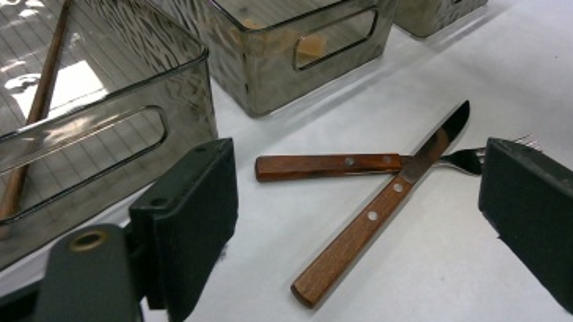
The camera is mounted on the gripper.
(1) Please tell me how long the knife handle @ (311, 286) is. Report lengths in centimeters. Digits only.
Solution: 9.8
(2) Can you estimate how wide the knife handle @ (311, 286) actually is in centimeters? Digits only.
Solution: 1.4
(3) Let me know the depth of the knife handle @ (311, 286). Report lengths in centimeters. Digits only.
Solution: 17.6
